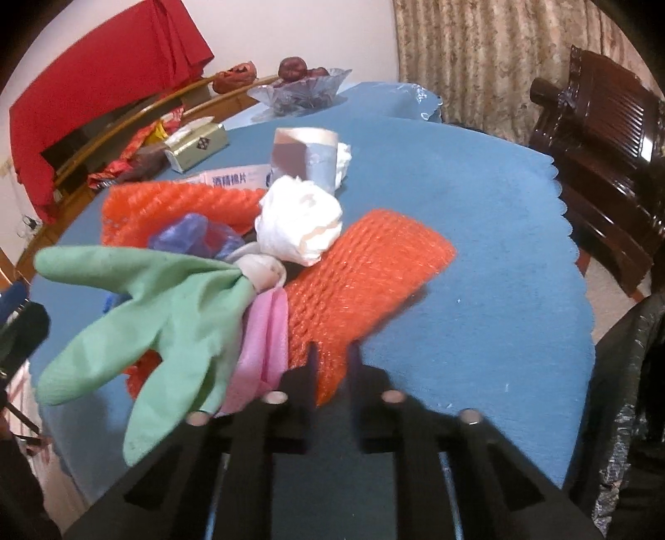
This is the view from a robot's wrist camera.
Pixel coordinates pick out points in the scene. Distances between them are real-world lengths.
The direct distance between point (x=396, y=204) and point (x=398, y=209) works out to 0.8 cm.
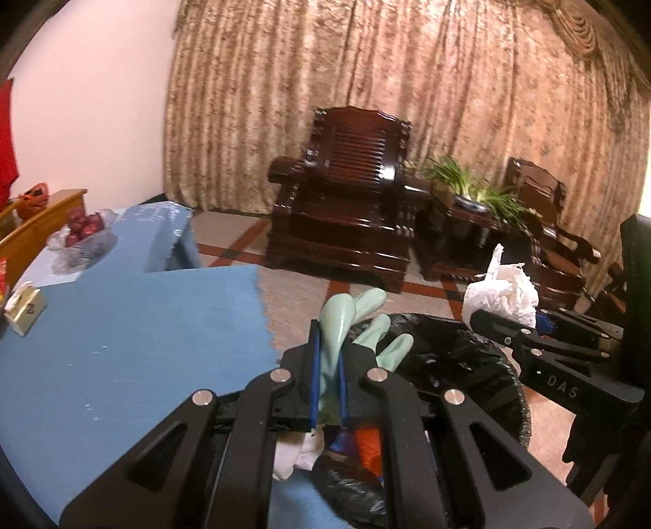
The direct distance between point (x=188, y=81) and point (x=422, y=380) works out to 271.5 cm.
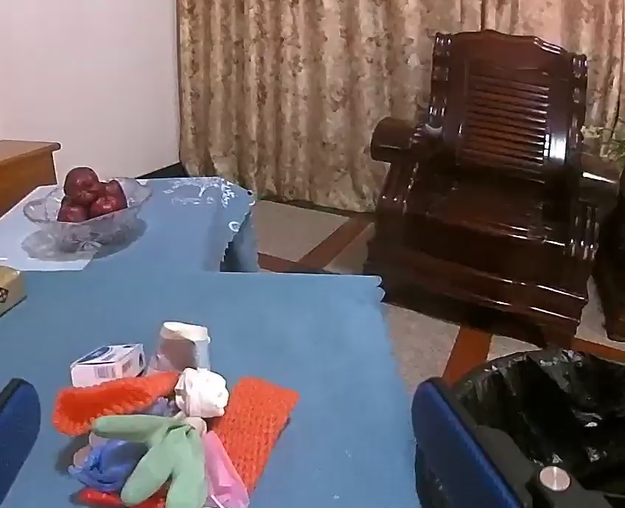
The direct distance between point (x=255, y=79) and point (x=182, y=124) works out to 60.9 cm.
